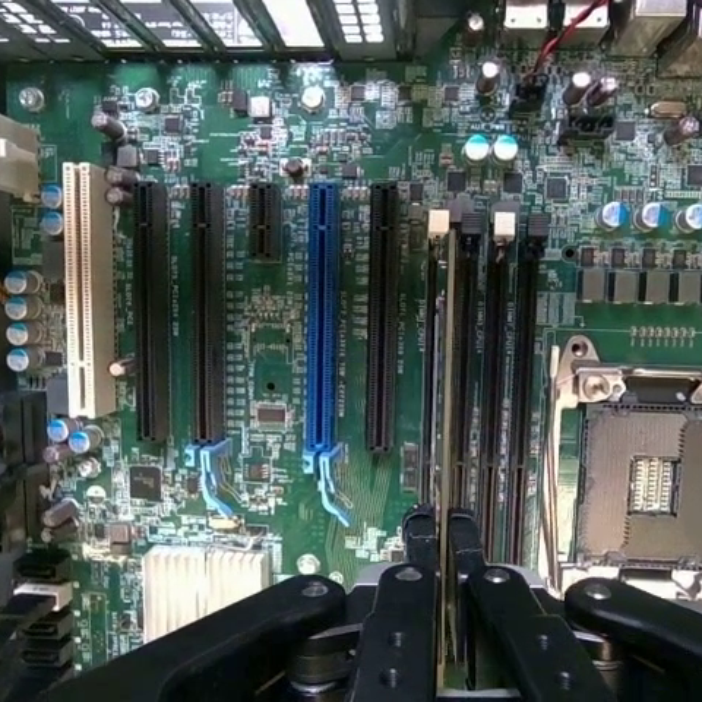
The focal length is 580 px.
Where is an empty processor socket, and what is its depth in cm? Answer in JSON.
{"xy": [651, 481], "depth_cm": 20.0}
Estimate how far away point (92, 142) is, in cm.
20.1
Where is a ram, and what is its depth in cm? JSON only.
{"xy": [445, 367], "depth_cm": 19.7}
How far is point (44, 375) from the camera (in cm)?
21.1
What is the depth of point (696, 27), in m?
0.160
